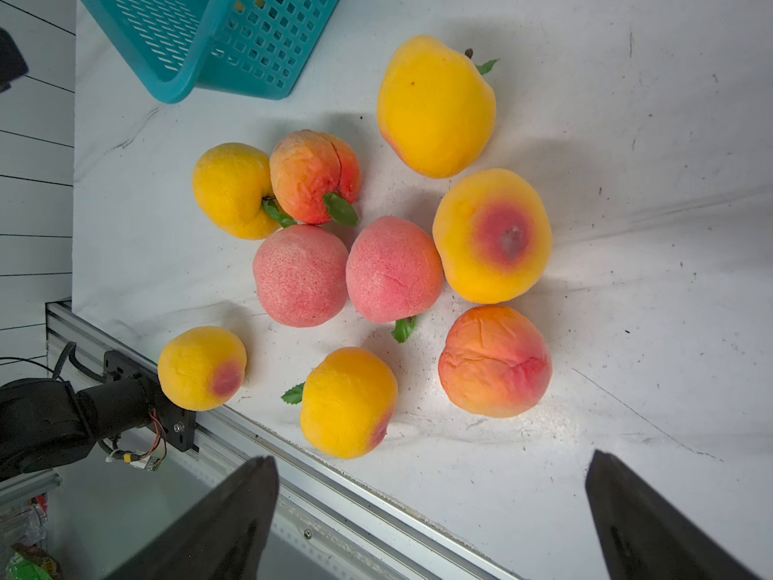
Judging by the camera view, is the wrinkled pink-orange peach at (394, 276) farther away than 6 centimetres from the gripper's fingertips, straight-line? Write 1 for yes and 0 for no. 1
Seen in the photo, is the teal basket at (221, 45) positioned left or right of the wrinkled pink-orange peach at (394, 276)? Left
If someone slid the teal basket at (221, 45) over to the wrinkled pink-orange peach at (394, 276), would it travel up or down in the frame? Down
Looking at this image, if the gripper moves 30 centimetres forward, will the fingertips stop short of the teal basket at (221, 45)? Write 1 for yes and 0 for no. 0
